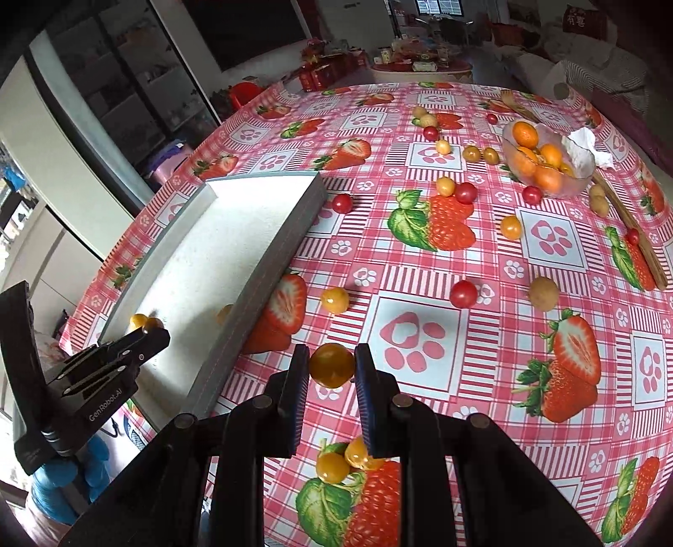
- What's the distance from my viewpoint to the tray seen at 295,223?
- about 232 millimeters
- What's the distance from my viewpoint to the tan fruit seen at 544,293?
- about 136 millimeters
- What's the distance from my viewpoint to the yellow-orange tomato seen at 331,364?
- about 114 millimeters
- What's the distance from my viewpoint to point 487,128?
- about 288 millimeters
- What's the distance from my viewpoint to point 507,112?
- about 305 millimeters
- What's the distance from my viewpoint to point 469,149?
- about 241 millimeters
